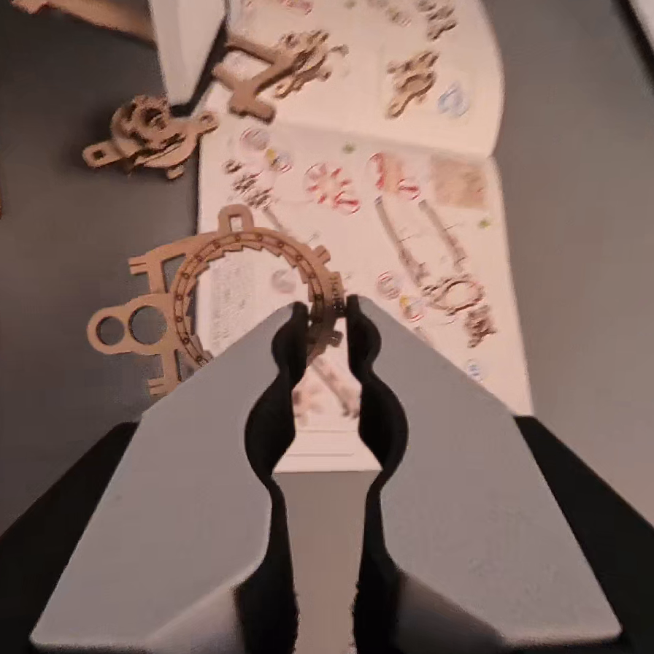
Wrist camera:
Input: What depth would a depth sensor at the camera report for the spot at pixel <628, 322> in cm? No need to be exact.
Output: around 29 centimetres
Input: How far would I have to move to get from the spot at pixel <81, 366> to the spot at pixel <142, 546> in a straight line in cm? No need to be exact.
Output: around 14 centimetres
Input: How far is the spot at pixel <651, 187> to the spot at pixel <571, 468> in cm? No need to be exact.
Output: around 30 centimetres
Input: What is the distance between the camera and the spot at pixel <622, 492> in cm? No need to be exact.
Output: around 25 centimetres
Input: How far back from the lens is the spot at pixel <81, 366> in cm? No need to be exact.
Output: around 20 centimetres
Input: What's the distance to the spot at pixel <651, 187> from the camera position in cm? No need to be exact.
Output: around 33 centimetres
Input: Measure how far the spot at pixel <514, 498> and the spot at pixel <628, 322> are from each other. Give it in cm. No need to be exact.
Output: around 24 centimetres
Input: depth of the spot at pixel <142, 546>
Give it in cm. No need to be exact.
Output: around 7 centimetres
